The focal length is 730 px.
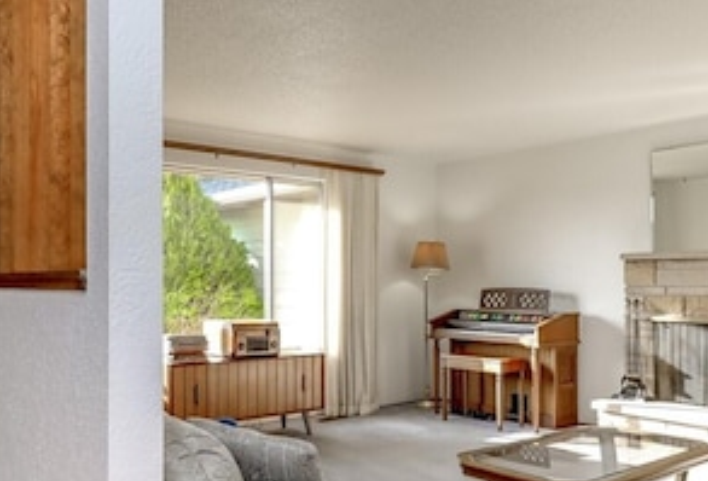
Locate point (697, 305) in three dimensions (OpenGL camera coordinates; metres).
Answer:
(2.37, -0.48, -5.33)

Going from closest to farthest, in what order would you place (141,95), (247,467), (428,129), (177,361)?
1. (141,95)
2. (247,467)
3. (177,361)
4. (428,129)

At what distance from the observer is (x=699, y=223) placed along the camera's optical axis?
5.39 metres

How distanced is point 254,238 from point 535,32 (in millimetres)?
3007

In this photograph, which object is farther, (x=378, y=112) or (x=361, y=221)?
(x=361, y=221)

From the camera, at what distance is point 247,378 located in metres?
4.96

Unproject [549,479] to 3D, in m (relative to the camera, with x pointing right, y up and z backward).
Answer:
(0.75, -0.93, -2.84)

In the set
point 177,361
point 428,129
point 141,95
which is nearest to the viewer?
point 141,95

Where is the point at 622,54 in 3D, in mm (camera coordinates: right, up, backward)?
(1336, 926, -3909)

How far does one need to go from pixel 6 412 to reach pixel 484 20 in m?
2.56

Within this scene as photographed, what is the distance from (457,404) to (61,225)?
5.23 metres

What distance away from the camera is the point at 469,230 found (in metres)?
6.84

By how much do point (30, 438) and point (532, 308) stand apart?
16.5 ft

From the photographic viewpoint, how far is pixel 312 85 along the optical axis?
436 cm

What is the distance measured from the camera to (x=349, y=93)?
4.55 metres

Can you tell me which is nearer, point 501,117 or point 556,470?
point 556,470

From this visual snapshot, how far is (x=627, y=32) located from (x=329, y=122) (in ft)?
7.50

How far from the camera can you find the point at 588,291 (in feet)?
19.7

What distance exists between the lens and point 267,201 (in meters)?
5.90

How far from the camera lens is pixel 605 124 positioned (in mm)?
5607

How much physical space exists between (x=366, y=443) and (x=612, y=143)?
3011 mm

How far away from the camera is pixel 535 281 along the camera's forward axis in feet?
20.8

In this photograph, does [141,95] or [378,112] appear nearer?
[141,95]
